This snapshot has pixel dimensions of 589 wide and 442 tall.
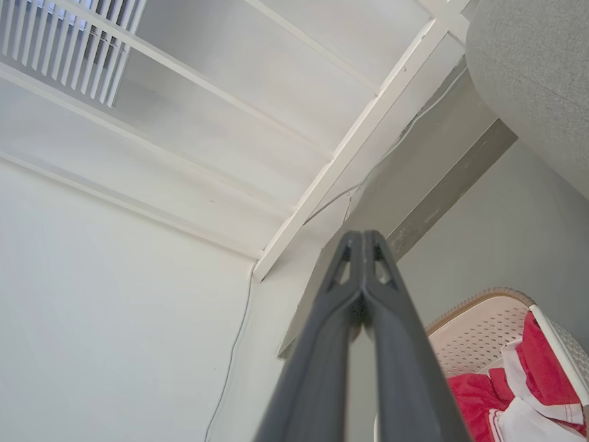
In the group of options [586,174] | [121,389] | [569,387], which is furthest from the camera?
[121,389]

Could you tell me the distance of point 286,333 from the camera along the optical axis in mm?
1090

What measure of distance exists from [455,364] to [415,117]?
0.713m

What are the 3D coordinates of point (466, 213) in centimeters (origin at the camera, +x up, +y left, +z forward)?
(1.5, -37.1, 68.6)

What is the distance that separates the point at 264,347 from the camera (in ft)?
3.566

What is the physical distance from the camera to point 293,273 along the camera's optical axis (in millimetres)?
1133

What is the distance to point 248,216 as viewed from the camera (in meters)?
1.090

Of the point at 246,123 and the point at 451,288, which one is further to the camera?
the point at 246,123

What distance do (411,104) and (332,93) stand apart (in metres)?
0.237

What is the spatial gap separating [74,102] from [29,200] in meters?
0.278

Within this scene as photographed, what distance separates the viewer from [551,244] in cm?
48.3

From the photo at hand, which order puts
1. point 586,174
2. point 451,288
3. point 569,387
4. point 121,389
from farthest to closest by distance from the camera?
1. point 121,389
2. point 451,288
3. point 569,387
4. point 586,174

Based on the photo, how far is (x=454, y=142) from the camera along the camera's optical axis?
2.359 feet

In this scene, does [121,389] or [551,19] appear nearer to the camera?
[551,19]

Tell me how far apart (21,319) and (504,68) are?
3.603 ft

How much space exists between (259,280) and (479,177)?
70.3 cm

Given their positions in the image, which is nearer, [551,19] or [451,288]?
[551,19]

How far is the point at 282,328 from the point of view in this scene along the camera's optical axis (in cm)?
111.1

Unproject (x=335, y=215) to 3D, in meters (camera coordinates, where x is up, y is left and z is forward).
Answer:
(0.020, -0.147, 1.189)

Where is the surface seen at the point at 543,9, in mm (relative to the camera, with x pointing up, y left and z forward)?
(181, -210, 249)

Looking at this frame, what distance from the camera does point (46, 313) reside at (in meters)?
0.913

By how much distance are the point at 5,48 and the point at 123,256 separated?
52.9cm

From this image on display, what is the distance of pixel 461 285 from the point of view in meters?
0.625
